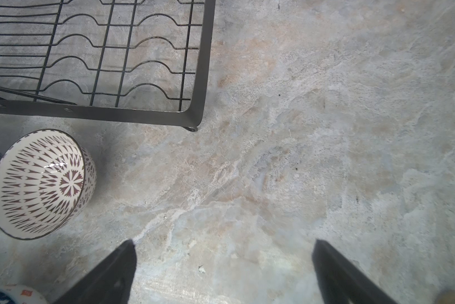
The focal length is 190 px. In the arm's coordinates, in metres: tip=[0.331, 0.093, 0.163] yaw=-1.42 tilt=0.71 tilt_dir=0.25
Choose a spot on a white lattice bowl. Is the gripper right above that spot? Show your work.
White lattice bowl: at (39, 184)
Going straight down, the gripper lands at: (233, 215)
Gap right in the image ≈ -0.254 m
Gap up in the image ≈ 0.039 m
Image right, in the arm's axes = (cos(yaw), sin(yaw)) = (cos(-1.42), sin(-1.42)) = (0.150, -0.989)
Image up, in the arm's axes = (-sin(yaw), cos(yaw)) = (0.989, 0.150)
Move = gap right × image right + gap up × image up = -0.254 × (0.150, -0.989) + 0.039 × (0.989, 0.150) = (0.000, 0.257) m
New position = tip + move = (0.331, 0.093) + (0.000, 0.257) = (0.331, 0.350) m
Distance to move = √(0.000² + 0.257²) = 0.257 m
Lined up (within 0.02 m)? 0.257 ≥ 0.02, so no
